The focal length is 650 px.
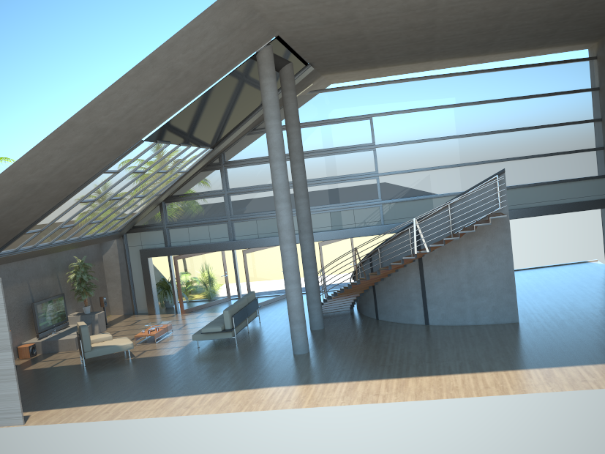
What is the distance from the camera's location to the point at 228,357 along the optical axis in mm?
15271

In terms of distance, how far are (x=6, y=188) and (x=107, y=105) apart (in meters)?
2.65

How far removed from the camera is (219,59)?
44.0 ft

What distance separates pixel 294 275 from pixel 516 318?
5.36 metres

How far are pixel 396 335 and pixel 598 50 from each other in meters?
11.5

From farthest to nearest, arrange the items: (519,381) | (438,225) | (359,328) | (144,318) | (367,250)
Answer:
(367,250) > (144,318) > (359,328) > (438,225) > (519,381)

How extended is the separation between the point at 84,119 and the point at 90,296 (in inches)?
405

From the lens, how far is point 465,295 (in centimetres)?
1538

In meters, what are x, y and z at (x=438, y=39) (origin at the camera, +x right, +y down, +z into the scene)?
(3.53, -4.85, 16.77)

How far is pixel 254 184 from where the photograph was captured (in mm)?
21180

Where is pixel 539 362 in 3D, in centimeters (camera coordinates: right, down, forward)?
(444, 253, 1196)

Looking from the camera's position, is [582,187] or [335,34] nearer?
[335,34]

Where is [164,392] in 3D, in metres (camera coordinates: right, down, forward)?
(-2.77, 3.33, 13.14)

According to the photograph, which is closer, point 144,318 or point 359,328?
point 359,328

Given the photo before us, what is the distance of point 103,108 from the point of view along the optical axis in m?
12.0

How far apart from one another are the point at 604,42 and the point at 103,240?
16.8 meters

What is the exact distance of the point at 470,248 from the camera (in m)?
15.2

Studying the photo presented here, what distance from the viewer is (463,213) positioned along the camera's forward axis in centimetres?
1520

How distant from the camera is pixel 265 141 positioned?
2096cm

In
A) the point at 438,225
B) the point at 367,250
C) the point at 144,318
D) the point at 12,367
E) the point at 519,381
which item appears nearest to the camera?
the point at 519,381

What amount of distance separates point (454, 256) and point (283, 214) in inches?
168

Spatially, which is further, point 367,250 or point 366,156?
point 367,250

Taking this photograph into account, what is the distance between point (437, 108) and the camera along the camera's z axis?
2017cm
